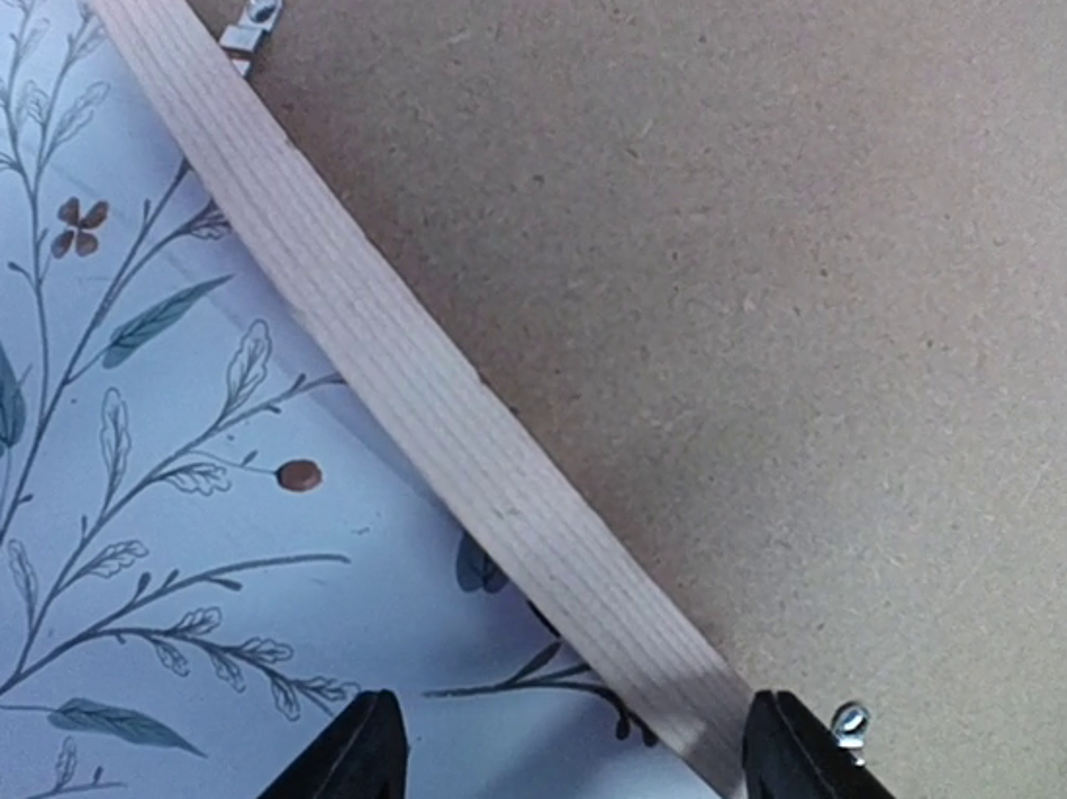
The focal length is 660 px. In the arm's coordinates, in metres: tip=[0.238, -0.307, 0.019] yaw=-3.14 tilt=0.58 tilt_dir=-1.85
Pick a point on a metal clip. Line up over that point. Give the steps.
Metal clip: at (261, 12)
Going straight down, the gripper lands at: (558, 691)
Error right in the image ≈ -0.061 m
Error up in the image ≈ 0.126 m
Image right, in the arm's axes = (cos(yaw), sin(yaw)) = (cos(-3.14), sin(-3.14)) = (-1.000, -0.002)
Image up, in the arm's axes = (-sin(yaw), cos(yaw)) = (0.002, -1.000)
Move = error right × image right + error up × image up = -0.061 × (-1.000, -0.002) + 0.126 × (0.002, -1.000) = (0.061, -0.126) m
New position = tip + move = (0.238, -0.307) + (0.061, -0.126) = (0.299, -0.433) m
Length of the move = √(0.061² + (-0.126)²) = 0.140 m
Lined up to begin with (within 0.02 m)? 0.140 ≥ 0.02, so no
